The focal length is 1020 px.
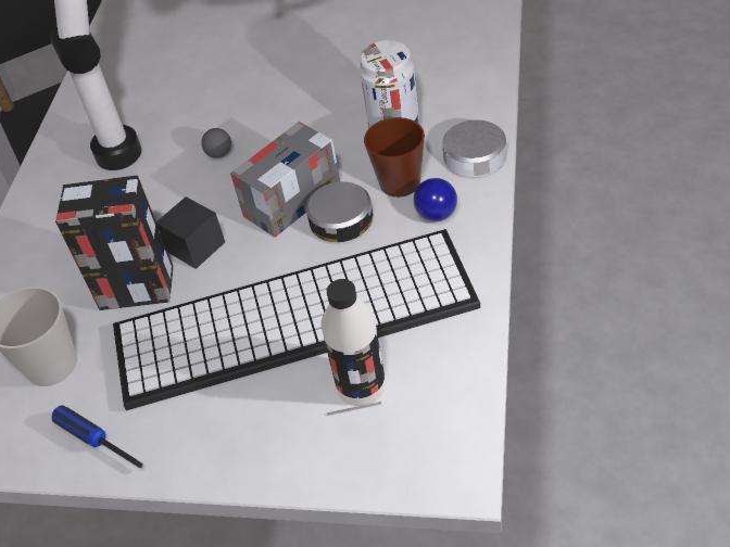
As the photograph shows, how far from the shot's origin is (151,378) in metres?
1.193

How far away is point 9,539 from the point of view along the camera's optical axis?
6.958 feet

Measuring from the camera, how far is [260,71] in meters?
1.586

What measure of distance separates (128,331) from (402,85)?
18.68 inches

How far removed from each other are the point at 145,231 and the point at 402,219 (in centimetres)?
33.6

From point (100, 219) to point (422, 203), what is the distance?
396mm

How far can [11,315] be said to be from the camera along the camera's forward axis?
1.214 meters

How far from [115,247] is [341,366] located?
0.321 m

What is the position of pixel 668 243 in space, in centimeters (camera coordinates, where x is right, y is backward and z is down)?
(71.8, -243.8, -7.1)

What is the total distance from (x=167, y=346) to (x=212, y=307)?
73mm

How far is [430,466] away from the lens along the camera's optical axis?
3.584ft

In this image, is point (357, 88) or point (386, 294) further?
point (357, 88)

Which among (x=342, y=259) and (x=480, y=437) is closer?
(x=480, y=437)

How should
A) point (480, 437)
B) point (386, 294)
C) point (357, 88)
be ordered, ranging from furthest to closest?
point (357, 88) → point (386, 294) → point (480, 437)

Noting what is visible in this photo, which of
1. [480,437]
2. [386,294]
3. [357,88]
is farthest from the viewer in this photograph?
[357,88]

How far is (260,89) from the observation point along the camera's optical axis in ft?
5.104

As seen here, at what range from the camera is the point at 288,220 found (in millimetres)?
1347

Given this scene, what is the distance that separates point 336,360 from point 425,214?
11.14 inches

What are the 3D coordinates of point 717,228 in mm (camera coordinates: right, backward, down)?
(837, -2451, -107)

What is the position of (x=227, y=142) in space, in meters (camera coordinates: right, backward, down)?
(-0.194, -1.440, -0.185)

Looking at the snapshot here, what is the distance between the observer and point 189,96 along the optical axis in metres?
1.567

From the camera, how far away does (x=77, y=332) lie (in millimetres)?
1276
